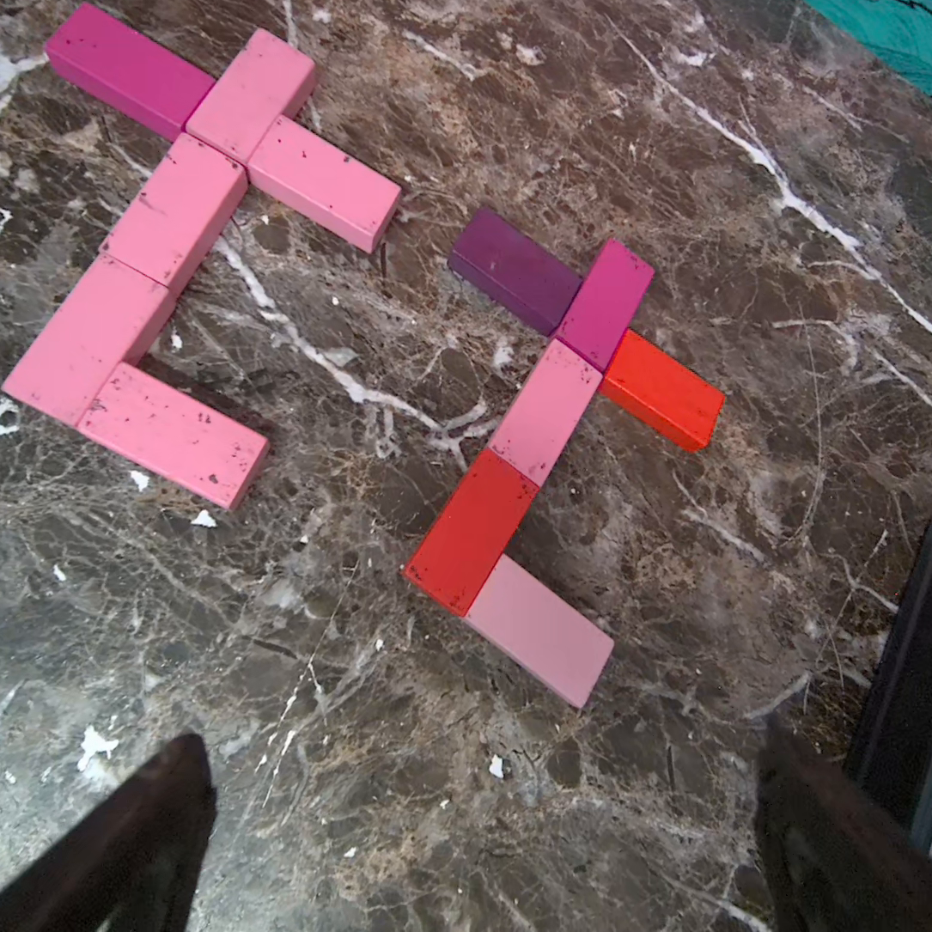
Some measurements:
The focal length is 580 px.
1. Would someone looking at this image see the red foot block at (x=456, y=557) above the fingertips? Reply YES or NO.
YES.
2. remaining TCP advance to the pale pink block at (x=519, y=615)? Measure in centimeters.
Around 12.0 centimeters forward.
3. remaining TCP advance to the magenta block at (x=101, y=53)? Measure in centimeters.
Around 21.9 centimeters forward.
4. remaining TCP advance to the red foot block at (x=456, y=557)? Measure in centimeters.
Around 12.9 centimeters forward.
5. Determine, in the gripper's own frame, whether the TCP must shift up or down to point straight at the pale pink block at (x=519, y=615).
It's down.
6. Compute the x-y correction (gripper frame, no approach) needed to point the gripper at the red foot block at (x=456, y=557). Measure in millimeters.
Shift 12 millimeters left and 62 millimeters down.
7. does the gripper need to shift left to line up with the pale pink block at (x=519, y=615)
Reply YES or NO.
NO.
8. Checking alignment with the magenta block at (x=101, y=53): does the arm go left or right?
For the magenta block at (x=101, y=53), it's left.
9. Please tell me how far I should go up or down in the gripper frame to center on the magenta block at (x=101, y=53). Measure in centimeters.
Shift 11.2 centimeters up.
